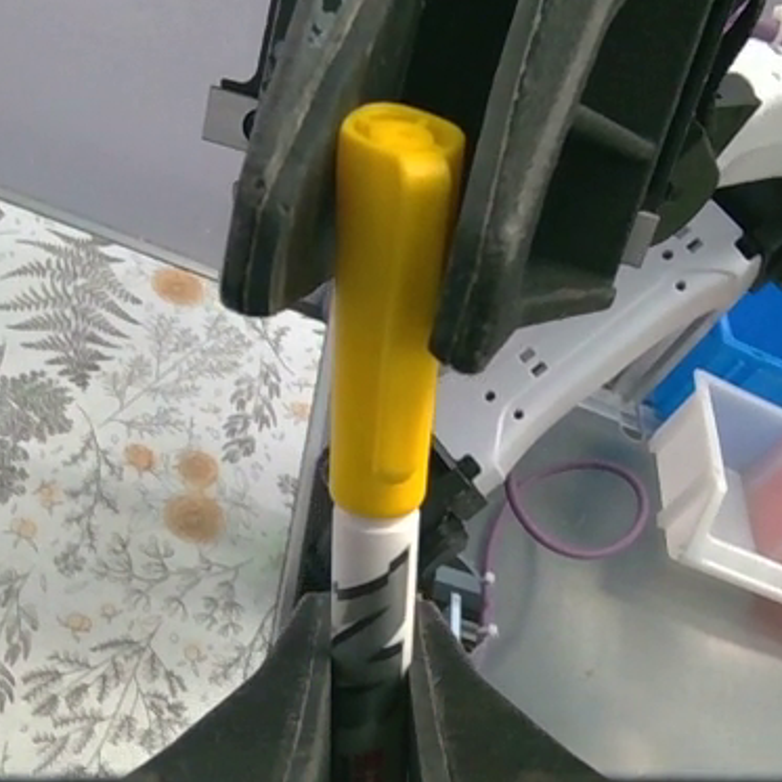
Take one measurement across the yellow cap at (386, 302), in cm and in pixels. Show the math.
Real span ≈ 4.1 cm
Endpoints: (367, 514), (404, 107)
Apparent span = √((404 - 367)² + (514 - 107)²) = 409 px
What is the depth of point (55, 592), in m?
0.52
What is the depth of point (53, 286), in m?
0.66
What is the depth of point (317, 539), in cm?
60.4
